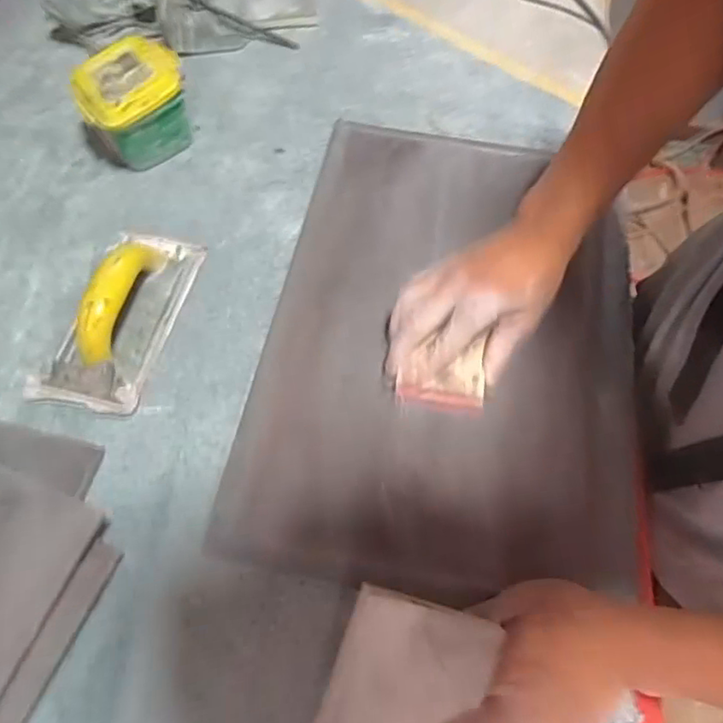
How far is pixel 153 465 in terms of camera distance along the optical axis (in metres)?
0.495

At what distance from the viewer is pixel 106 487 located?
483 mm

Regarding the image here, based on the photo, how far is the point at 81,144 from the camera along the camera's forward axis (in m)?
0.663

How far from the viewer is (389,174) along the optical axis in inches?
24.62

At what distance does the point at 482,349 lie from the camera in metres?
0.486

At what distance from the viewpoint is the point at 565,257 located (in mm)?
448

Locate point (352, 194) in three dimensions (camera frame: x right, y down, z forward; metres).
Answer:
(-0.010, -0.181, 0.617)

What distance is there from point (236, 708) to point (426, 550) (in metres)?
0.181

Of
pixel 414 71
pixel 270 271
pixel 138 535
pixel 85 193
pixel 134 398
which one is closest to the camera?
pixel 138 535

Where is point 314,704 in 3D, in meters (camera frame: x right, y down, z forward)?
(-0.035, 0.252, 0.418)

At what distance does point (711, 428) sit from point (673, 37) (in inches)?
11.11

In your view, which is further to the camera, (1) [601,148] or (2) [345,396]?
(2) [345,396]

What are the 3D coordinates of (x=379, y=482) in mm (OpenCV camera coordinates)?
(15, 101, 476)

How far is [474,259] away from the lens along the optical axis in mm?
462

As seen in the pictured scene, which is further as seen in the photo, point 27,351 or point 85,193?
point 85,193

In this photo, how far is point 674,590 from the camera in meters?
0.526

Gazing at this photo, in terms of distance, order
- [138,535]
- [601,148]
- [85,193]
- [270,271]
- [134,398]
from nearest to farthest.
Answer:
[601,148] < [138,535] < [134,398] < [270,271] < [85,193]

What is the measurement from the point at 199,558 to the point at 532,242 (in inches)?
14.54

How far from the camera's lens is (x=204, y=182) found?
2.088 ft

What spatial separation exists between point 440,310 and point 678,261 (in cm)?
25.5

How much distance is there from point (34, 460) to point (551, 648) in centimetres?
42.6

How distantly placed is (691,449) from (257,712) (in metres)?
0.398
